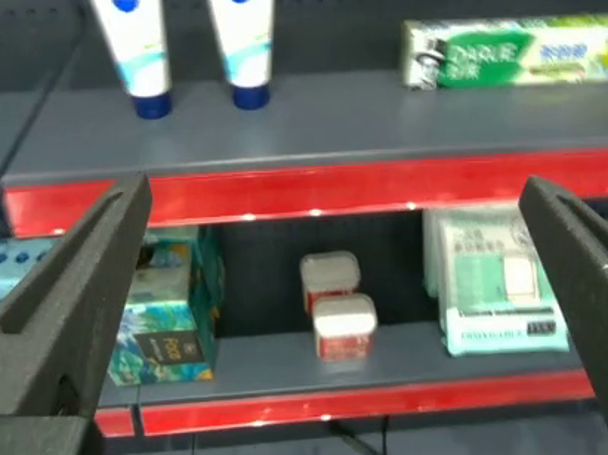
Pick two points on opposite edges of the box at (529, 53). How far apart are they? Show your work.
Physical size ~ 5.8 cm
Edges: (528, 18), (531, 83)
Size in pixels = sqrt((531 - 528)**2 + (83 - 18)**2) = 65 px
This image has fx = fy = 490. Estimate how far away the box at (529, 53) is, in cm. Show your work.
Depth = focal length * physical size / size in pixels = 490 * 5.8 / 65 = 43.7 cm
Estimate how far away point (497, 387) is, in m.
0.693
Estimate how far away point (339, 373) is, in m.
0.704
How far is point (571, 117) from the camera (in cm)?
41.3
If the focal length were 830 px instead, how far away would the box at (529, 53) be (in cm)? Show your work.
Depth = focal length * physical size / size in pixels = 830 * 5.8 / 65 = 74.1 cm
